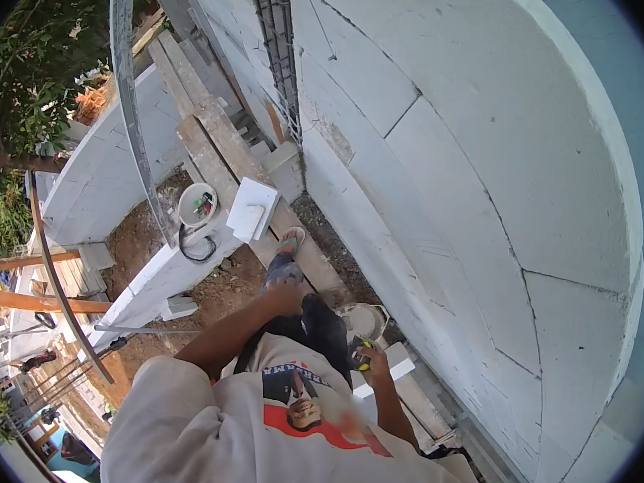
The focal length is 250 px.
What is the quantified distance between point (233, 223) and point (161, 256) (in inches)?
26.92

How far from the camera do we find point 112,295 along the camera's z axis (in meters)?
3.058

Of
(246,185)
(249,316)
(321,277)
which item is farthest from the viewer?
(321,277)

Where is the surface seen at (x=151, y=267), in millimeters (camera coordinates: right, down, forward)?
(-1168, 179, 1410)

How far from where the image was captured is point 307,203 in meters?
3.010

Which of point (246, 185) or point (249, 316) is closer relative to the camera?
point (249, 316)

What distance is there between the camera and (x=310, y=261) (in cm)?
132.7

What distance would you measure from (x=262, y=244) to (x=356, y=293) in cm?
203.4

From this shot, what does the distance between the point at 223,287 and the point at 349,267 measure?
5.617 feet

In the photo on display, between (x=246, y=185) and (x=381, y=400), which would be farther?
(x=246, y=185)

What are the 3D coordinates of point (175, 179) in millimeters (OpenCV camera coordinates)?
(-2063, -874, 2993)

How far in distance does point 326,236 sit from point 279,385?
8.912 ft

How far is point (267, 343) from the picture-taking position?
464mm

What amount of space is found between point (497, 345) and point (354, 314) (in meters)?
0.839

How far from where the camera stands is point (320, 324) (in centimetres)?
85.0

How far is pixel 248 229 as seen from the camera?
1.150 metres

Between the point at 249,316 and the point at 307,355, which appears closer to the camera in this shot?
the point at 249,316

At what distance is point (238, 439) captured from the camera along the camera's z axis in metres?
0.163

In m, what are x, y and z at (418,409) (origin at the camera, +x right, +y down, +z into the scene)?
(0.734, 1.266, 1.458)

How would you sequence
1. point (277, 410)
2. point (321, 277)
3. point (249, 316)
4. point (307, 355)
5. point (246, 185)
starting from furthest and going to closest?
point (321, 277), point (246, 185), point (307, 355), point (249, 316), point (277, 410)

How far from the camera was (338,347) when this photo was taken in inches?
29.22

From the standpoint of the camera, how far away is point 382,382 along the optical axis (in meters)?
0.541

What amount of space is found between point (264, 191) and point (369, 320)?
83.5cm
